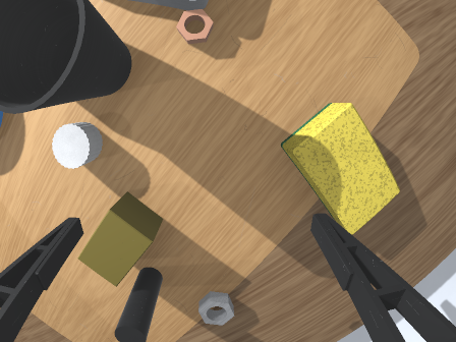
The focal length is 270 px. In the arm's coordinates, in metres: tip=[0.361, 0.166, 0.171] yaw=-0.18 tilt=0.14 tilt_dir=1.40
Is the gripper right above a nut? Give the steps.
Nut: at (194, 16)
Where the gripper would land: (202, 170)
Gap right in the image ≈ -0.003 m
Gap up in the image ≈ 0.130 m
Image right, in the arm's axes = (cos(yaw), sin(yaw)) = (cos(-0.18), sin(-0.18)) = (0.984, -0.179)
Image up, in the arm's axes = (-sin(yaw), cos(yaw)) = (0.179, 0.984)
Move = gap right × image right + gap up × image up = -0.003 × (0.984, -0.179) + 0.130 × (0.179, 0.984) = (0.020, 0.128) m
New position = tip + move = (0.361, 0.166) + (0.020, 0.128) = (0.381, 0.294) m
Distance to move = √(0.020² + 0.128²) = 0.130 m
Lined up (within 0.02 m)? 0.130 ≥ 0.02, so no
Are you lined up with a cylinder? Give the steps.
Cylinder: at (139, 308)
Where the gripper would land: (202, 170)
Gap right in the image ≈ -0.052 m
Gap up in the image ≈ -0.098 m
Image right, in the arm's axes = (cos(yaw), sin(yaw)) = (cos(-0.18), sin(-0.18)) = (0.984, -0.179)
Image up, in the arm's axes = (-sin(yaw), cos(yaw)) = (0.179, 0.984)
Move = gap right × image right + gap up × image up = -0.052 × (0.984, -0.179) + (-0.098) × (0.179, 0.984) = (-0.069, -0.087) m
New position = tip + move = (0.361, 0.166) + (-0.069, -0.087) = (0.292, 0.079) m
Distance to move = √((-0.069)² + (-0.087)²) = 0.111 m
Lined up (within 0.02 m)? 0.111 ≥ 0.02, so no
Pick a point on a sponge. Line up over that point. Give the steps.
Sponge: at (342, 165)
Where the gripper would land: (202, 170)
Gap right in the image ≈ 0.108 m
Gap up in the image ≈ 0.011 m
Image right, in the arm's axes = (cos(yaw), sin(yaw)) = (cos(-0.18), sin(-0.18)) = (0.984, -0.179)
Image up, in the arm's axes = (-sin(yaw), cos(yaw)) = (0.179, 0.984)
Move = gap right × image right + gap up × image up = 0.108 × (0.984, -0.179) + 0.011 × (0.179, 0.984) = (0.108, -0.009) m
New position = tip + move = (0.361, 0.166) + (0.108, -0.009) = (0.469, 0.157) m
Distance to move = √(0.108² + (-0.009)²) = 0.108 m
Lined up already (within 0.02 m)? 0.108 ≥ 0.02, so no
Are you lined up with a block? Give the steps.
Block: at (121, 238)
Where the gripper would land: (202, 170)
Gap right in the image ≈ -0.063 m
Gap up in the image ≈ -0.041 m
Image right, in the arm's axes = (cos(yaw), sin(yaw)) = (cos(-0.18), sin(-0.18)) = (0.984, -0.179)
Image up, in the arm's axes = (-sin(yaw), cos(yaw)) = (0.179, 0.984)
Move = gap right × image right + gap up × image up = -0.063 × (0.984, -0.179) + (-0.041) × (0.179, 0.984) = (-0.069, -0.029) m
New position = tip + move = (0.361, 0.166) + (-0.069, -0.029) = (0.292, 0.137) m
Distance to move = √((-0.069)² + (-0.029)²) = 0.075 m
Lined up (within 0.02 m)? 0.075 ≥ 0.02, so no
